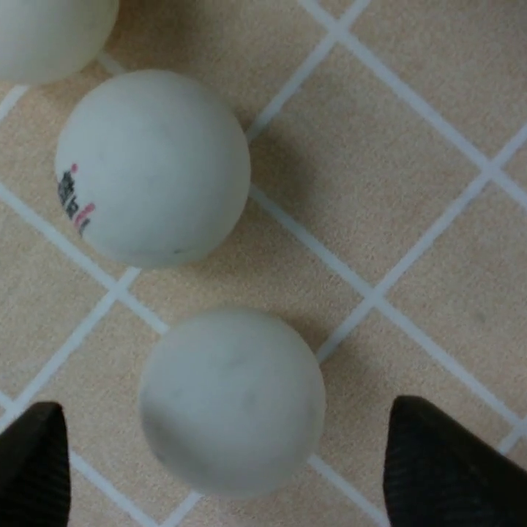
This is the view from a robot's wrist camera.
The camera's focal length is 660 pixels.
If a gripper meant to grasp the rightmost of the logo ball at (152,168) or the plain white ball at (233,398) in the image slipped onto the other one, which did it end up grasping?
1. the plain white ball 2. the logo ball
2. the logo ball
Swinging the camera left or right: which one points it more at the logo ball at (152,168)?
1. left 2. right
1. left
